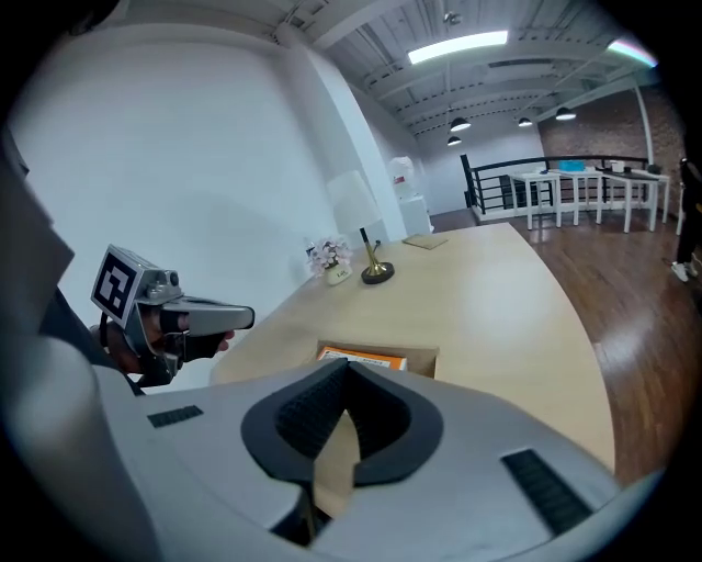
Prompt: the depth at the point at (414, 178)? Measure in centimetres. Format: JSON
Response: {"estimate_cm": 146.0}

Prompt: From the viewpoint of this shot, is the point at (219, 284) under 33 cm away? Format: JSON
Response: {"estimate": false}

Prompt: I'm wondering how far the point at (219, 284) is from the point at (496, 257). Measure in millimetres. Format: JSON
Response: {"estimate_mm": 999}

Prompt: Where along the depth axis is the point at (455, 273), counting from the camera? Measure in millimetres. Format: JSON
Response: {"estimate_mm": 448}

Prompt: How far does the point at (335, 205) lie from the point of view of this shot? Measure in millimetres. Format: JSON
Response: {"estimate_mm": 506}

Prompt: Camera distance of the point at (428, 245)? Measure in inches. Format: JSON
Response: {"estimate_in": 26.8}

